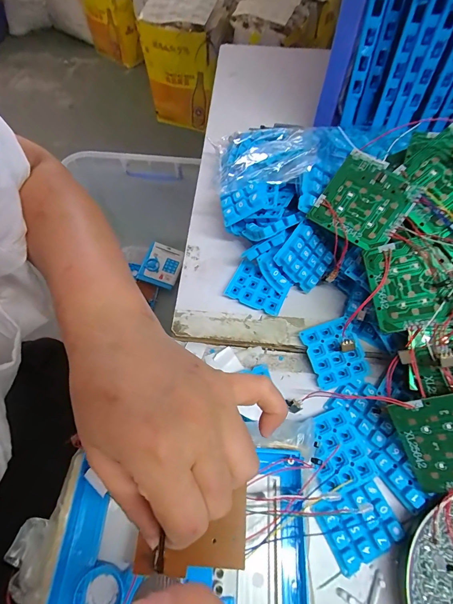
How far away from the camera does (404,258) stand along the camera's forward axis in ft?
0.842

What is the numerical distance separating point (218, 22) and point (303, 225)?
1.345 metres

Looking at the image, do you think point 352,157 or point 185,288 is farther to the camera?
point 185,288

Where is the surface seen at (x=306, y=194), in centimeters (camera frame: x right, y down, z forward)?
(7.7, -10.3, 30.1)

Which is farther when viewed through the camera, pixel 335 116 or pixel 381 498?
pixel 335 116

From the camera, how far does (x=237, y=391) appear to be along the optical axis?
0.184 m

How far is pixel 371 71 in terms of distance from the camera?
393 millimetres

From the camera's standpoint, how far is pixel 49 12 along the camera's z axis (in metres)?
1.812

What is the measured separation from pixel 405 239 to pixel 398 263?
2.1 cm

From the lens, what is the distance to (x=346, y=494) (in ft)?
0.835

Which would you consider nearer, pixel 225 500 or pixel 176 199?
pixel 225 500

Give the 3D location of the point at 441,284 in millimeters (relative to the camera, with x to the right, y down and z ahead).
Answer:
(169, -14, 246)

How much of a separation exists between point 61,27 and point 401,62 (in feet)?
7.560

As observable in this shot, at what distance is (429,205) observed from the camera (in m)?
0.263

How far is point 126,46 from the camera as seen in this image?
1.640 metres

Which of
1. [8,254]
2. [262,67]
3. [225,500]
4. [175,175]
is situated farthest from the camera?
[175,175]

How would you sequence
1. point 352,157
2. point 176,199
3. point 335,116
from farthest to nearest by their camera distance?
point 176,199
point 335,116
point 352,157

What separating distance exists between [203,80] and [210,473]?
147.9cm

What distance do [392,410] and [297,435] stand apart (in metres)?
0.081

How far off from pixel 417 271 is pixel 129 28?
6.322 feet

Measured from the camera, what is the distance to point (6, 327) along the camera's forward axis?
0.247 m

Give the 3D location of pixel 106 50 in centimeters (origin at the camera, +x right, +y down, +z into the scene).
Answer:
(-67.6, -142.1, 176.3)

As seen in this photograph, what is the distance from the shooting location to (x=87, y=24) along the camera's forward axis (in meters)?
1.732
